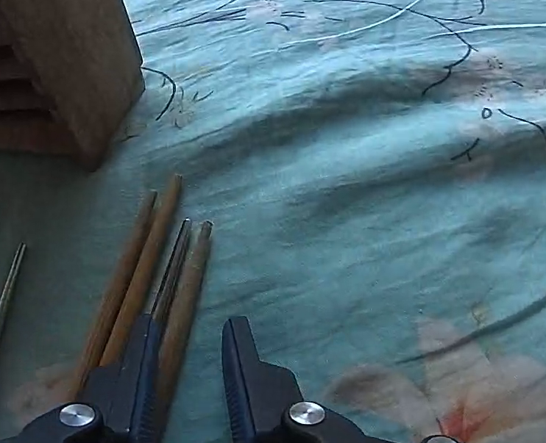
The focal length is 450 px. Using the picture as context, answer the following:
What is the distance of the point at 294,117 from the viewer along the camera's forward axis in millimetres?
175

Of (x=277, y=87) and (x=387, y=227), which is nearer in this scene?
(x=387, y=227)

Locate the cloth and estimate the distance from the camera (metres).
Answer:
[434,120], 0.168 metres

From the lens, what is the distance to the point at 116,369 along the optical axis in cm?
9.3

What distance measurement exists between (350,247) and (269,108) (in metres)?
0.070

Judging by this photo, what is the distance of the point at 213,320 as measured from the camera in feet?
0.437

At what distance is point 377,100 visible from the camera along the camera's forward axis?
0.178m

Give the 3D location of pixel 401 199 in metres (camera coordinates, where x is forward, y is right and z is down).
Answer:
(0.150, 0.044, -0.007)

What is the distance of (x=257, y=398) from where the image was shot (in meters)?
0.088

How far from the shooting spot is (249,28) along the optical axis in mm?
222

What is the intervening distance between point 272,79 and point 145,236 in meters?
0.090

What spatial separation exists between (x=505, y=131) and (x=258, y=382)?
0.135 metres

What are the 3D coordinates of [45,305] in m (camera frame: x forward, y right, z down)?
(0.141, -0.077, 0.030)

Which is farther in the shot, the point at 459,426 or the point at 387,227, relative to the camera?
the point at 387,227

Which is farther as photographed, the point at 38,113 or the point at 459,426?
the point at 38,113

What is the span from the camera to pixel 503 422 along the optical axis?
105 mm

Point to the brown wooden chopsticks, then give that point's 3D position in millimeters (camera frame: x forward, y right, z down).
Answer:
(147, 274), at (143, -41, 17)

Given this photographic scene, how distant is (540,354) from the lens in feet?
0.372

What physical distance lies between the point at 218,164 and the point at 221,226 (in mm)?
28
